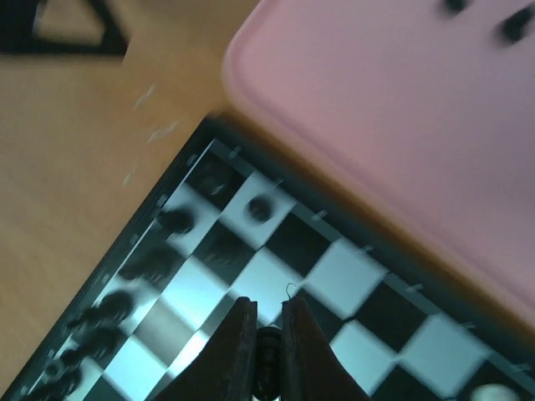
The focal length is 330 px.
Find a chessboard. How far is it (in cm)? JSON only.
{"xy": [231, 225], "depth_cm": 19.6}
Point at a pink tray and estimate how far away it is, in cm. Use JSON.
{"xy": [404, 98], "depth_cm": 19.7}
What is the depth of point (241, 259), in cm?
19.4
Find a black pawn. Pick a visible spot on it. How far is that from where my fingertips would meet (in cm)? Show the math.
Where the fingertips would meet: pixel (271, 315), depth ≈ 9.5 cm
Black pawn: pixel (259, 206), depth ≈ 19.4 cm
Ahead = object depth − fingertip depth = 19.4 − 9.5 = 9.9 cm
Right of the fingertips ≈ -0.6 cm
Down from the fingertips ≈ -3.0 cm
Straight-line distance = √(ahead² + right² + down²) = √(9.9² + (-0.6)² + (-3.0)²) = 10.4 cm
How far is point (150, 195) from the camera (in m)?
0.207
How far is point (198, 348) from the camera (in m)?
0.195
